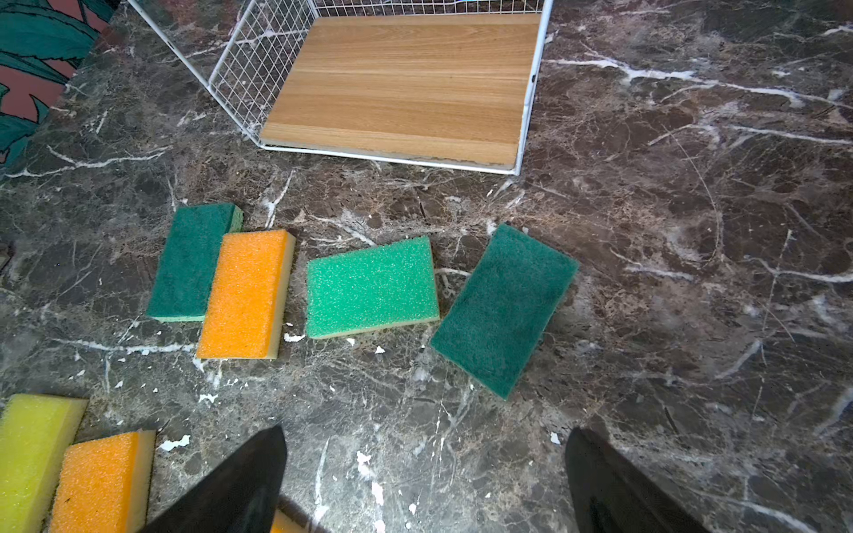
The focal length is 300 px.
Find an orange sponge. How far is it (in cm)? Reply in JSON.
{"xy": [247, 293], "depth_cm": 28.2}
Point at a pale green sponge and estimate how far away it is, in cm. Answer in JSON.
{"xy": [371, 285], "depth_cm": 26.2}
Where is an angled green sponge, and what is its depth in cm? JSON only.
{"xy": [503, 309], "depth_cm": 23.4}
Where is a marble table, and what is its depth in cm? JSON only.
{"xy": [692, 231], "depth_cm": 24.6}
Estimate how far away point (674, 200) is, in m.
0.26
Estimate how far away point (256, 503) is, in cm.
8.0
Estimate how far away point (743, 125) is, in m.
0.27
